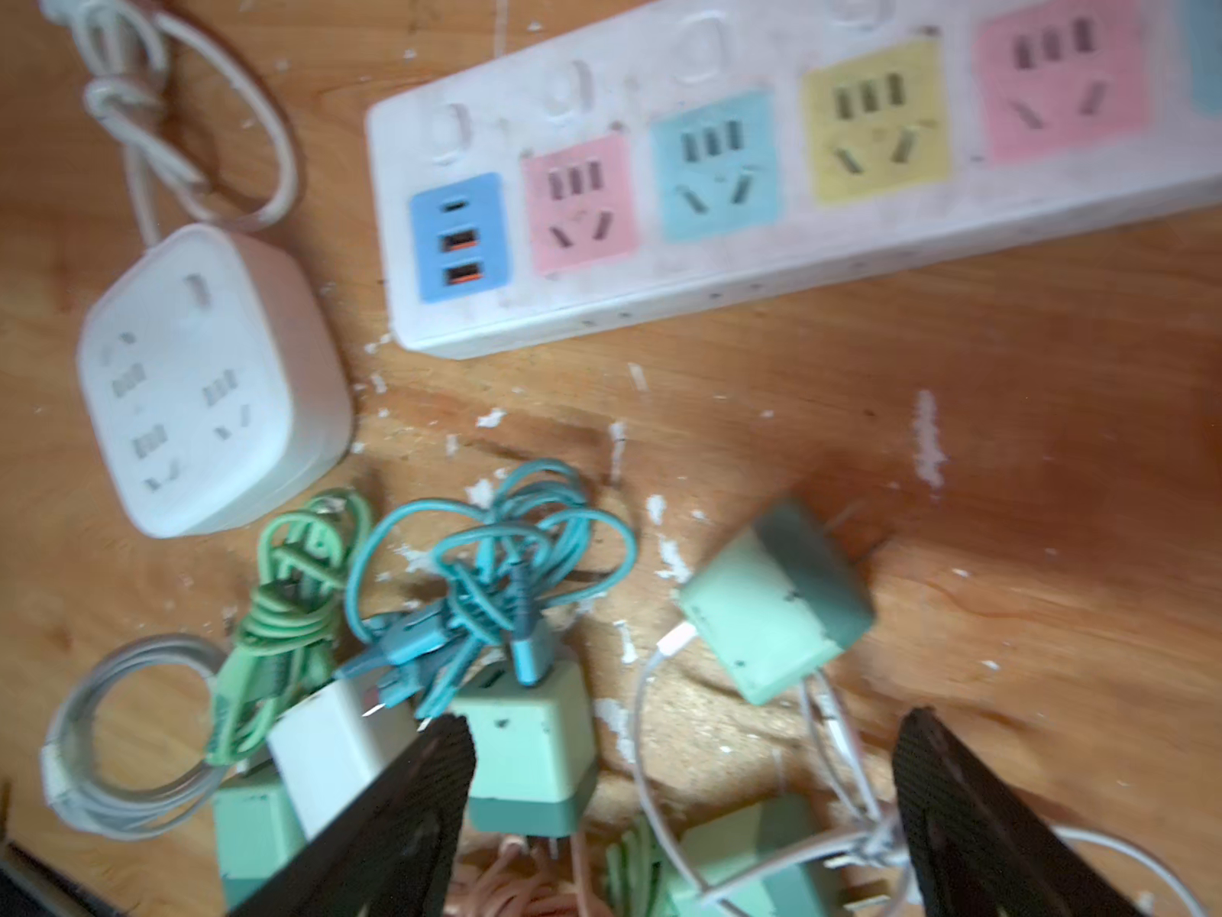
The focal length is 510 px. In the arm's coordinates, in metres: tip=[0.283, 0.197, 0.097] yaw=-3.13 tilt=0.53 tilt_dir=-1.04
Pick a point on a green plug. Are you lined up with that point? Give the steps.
Green plug: pixel (774, 604)
Spot straight below the gripper: (733, 625)
Offset right in the image ≈ 0.012 m
Offset up in the image ≈ 0.007 m
Image right, in the arm's axes = (cos(yaw), sin(yaw)) = (cos(-3.13), sin(-3.13)) = (-1.000, -0.012)
Image up, in the arm's axes = (-sin(yaw), cos(yaw)) = (0.012, -1.000)
Move = offset right × image right + offset up × image up = 0.012 × (-1.000, -0.012) + 0.007 × (0.012, -1.000) = (-0.012, -0.007) m
Target = tip + move = (0.283, 0.197) + (-0.012, -0.007) = (0.271, 0.190) m
Distance to move = √((-0.012)² + (-0.007)²) = 0.014 m
Lined up (within 0.02 m)? 0.014 < 0.02, so yes
